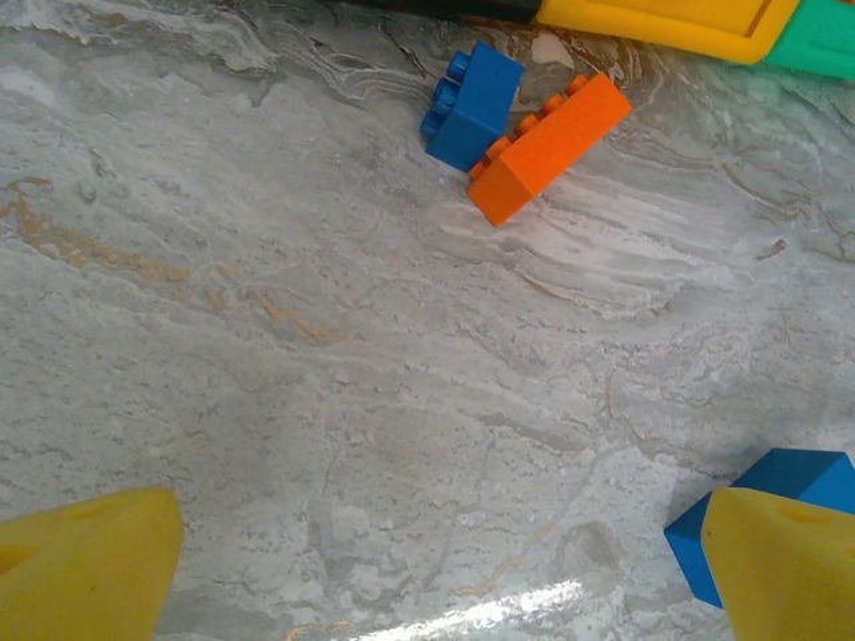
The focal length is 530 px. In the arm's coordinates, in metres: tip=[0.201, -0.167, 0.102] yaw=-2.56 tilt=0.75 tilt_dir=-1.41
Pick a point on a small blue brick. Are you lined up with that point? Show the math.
Small blue brick: pixel (470, 103)
Spot straight below the gripper: (348, 482)
Gap right in the picture ≈ 0.032 m
Gap up in the picture ≈ 0.126 m
Picture right, in the arm's axes = (cos(yaw), sin(yaw)) = (cos(-2.56), sin(-2.56)) = (-0.836, -0.549)
Picture up, in the arm's axes = (-sin(yaw), cos(yaw)) = (0.549, -0.836)
Move = gap right × picture right + gap up × picture up = 0.032 × (-0.836, -0.549) + 0.126 × (0.549, -0.836) = (0.042, -0.123) m
New position = tip + move = (0.201, -0.167) + (0.042, -0.123) = (0.243, -0.290) m
Length of the move = √(0.042² + (-0.123)²) = 0.130 m
Lined up (within 0.02 m)? 0.130 ≥ 0.02, so no
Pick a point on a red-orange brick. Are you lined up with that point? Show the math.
Red-orange brick: pixel (552, 144)
Spot straight below the gripper: (348, 482)
Gap right in the picture ≈ 0.062 m
Gap up in the picture ≈ 0.117 m
Picture right, in the arm's axes = (cos(yaw), sin(yaw)) = (cos(-2.56), sin(-2.56)) = (-0.836, -0.549)
Picture up, in the arm's axes = (-sin(yaw), cos(yaw)) = (0.549, -0.836)
Move = gap right × picture right + gap up × picture up = 0.062 × (-0.836, -0.549) + 0.117 × (0.549, -0.836) = (0.012, -0.132) m
New position = tip + move = (0.201, -0.167) + (0.012, -0.132) = (0.213, -0.299) m
Length of the move = √(0.012² + (-0.132)²) = 0.133 m
Lined up (within 0.02 m)? 0.133 ≥ 0.02, so no
